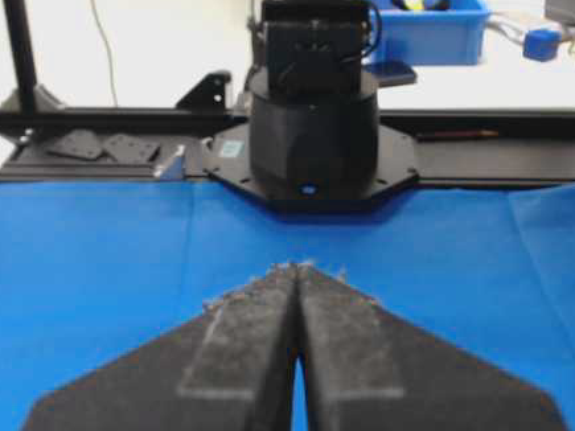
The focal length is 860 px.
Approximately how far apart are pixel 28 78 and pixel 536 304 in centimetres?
59.9

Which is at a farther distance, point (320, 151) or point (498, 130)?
point (498, 130)

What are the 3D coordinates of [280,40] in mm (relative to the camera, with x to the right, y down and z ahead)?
(-5, -140, 697)

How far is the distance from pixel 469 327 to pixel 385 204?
19.4cm

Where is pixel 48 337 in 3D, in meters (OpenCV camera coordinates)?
(-0.172, 0.088, 0.616)

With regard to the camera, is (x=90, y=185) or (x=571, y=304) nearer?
(x=571, y=304)

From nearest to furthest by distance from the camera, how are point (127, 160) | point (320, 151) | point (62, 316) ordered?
point (62, 316) < point (320, 151) < point (127, 160)

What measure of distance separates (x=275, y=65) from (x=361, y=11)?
0.08 metres

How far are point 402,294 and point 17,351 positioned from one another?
288mm

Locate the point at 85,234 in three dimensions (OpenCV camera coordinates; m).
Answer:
(-0.174, 0.017, 0.742)

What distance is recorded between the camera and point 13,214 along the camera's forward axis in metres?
0.77

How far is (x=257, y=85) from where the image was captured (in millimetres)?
760

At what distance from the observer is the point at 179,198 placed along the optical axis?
0.80 m

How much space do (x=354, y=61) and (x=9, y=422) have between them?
38.6 centimetres

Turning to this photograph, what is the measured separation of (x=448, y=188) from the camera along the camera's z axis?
0.83m

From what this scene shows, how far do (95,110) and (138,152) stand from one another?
10.0 cm

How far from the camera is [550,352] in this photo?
603 millimetres

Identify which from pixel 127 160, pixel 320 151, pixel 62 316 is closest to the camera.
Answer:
pixel 62 316

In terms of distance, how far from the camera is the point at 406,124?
94.0cm

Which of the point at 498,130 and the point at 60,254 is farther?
the point at 498,130

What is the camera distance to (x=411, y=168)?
810mm

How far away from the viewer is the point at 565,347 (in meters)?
0.61

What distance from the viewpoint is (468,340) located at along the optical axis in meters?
0.62
